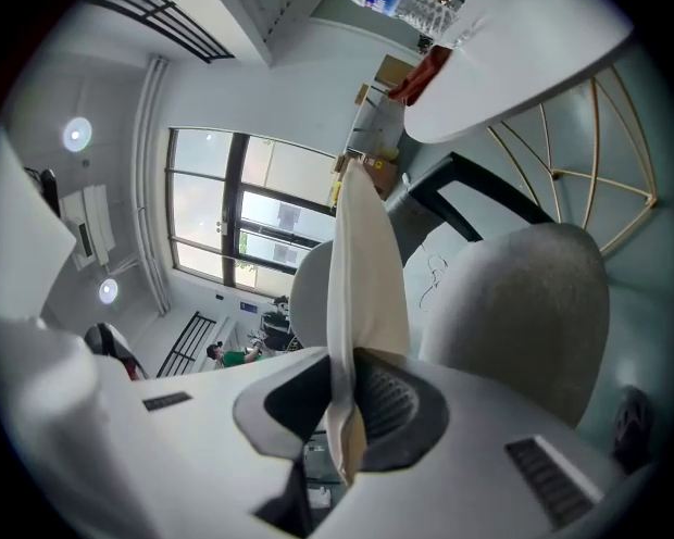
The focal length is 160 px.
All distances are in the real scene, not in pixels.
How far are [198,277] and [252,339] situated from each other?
80.84 inches

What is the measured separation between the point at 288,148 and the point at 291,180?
582 millimetres

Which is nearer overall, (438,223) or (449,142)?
(438,223)

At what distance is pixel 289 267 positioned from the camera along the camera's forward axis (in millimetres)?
3542

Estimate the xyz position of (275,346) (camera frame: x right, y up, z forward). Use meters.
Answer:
(-1.383, -1.720, 3.391)

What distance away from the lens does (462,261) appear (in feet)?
1.04

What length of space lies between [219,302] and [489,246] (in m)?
4.69

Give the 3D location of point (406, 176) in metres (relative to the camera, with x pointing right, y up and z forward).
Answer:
(0.735, 0.997, 1.536)

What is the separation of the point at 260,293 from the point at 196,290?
169.5 centimetres

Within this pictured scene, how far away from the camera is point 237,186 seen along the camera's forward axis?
262.1 cm

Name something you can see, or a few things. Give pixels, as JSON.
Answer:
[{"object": "cushion", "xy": [363, 262]}]

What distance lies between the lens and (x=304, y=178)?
2.71 metres

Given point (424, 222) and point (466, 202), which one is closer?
point (424, 222)

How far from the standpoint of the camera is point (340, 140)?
2172mm

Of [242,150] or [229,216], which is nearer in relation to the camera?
[242,150]

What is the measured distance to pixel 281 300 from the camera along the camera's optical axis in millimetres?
3558

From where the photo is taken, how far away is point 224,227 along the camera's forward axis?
2924mm

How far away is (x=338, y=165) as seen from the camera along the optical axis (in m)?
2.14
